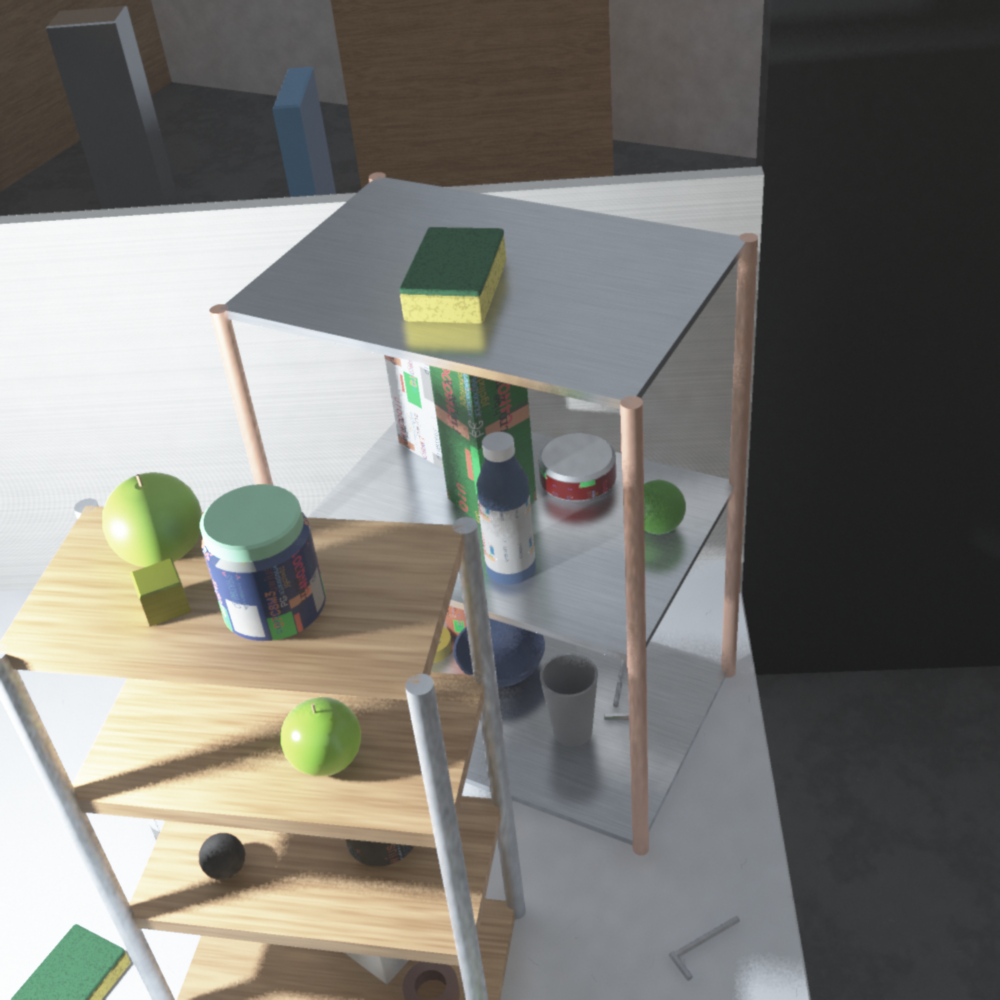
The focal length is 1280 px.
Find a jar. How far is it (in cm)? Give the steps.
Location: (262, 562)
Endpoints: (240, 487), (286, 637)
Size in pixels = √((286 - 240)² + (637 - 487)²) = 157 px
Actual size ≈ 11.3 cm
Depth = focal length · actual size / size in pixels = 1280 · 11.3 / 157 = 92.1 cm
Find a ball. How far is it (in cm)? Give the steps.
Location: (221, 856)
Endpoints: (205, 873), (238, 839)
Size in pixels = √((238 - 205)² + (873 - 839)²) = 47 px
Actual size ≈ 4.2 cm
Depth = focal length · actual size / size in pixels = 1280 · 4.2 / 47 = 114.4 cm
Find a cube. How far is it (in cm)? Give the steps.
Location: (160, 592)
Endpoints: (151, 565), (170, 619)
Size in pixels = √((170 - 151)² + (619 - 565)²) = 57 px
Actual size ≈ 4.2 cm
Depth = focal length · actual size / size in pixels = 1280 · 4.2 / 57 = 94.3 cm
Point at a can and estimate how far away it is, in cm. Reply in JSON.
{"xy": [577, 467], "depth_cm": 138.7}
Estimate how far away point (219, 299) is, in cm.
150.6
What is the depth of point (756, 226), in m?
1.428
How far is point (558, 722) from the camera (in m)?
1.490
